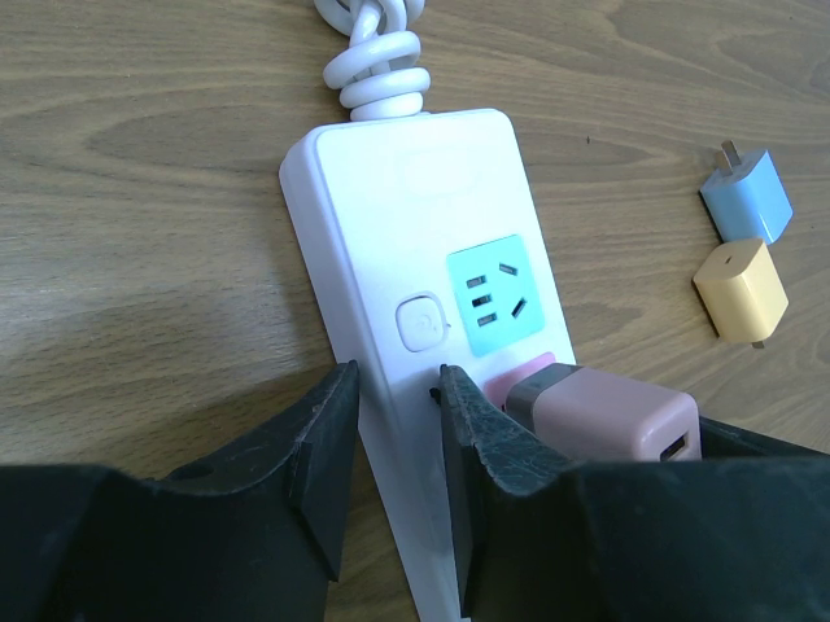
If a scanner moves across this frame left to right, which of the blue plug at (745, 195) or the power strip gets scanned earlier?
the power strip

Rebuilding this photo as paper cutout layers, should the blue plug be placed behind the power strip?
yes

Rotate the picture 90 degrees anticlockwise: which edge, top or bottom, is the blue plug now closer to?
top

